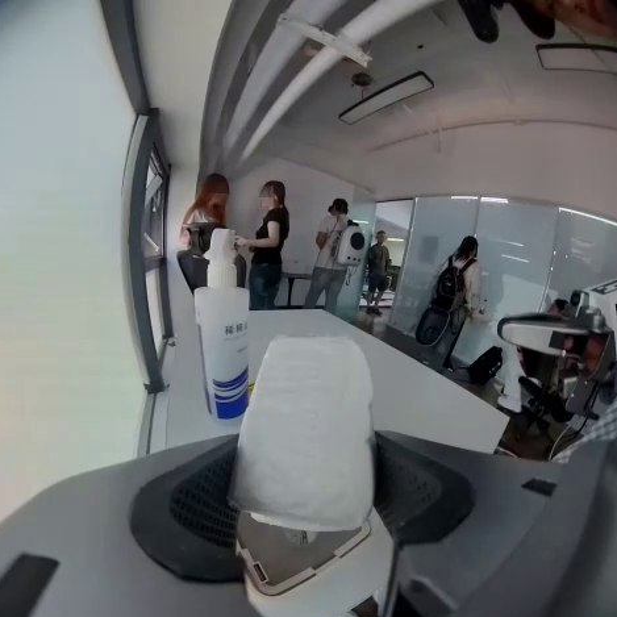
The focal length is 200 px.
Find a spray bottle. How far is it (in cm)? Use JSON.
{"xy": [221, 305], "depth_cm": 18.7}
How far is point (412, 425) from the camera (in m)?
0.30
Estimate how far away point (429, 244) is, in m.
2.74
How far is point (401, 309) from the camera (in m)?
3.33
